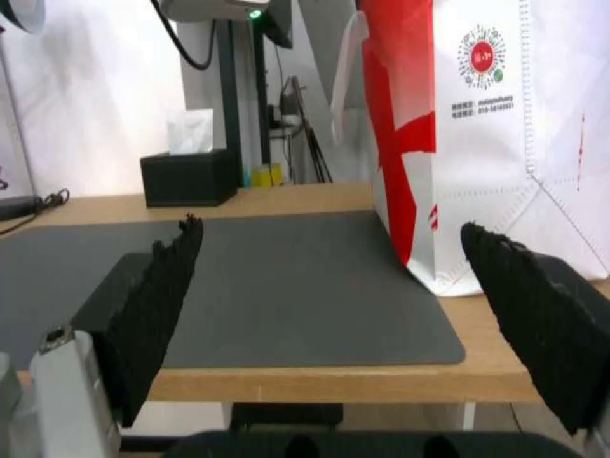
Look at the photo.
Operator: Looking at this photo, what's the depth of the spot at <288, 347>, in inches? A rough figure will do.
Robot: about 12 in
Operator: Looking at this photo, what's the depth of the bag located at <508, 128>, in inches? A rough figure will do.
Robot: about 13 in
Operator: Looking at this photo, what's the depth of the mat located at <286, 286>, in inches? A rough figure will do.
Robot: about 16 in
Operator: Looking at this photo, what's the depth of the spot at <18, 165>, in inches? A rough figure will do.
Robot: about 38 in
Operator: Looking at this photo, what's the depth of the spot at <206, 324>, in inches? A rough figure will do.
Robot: about 14 in
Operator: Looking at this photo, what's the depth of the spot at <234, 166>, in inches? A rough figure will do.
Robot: about 34 in
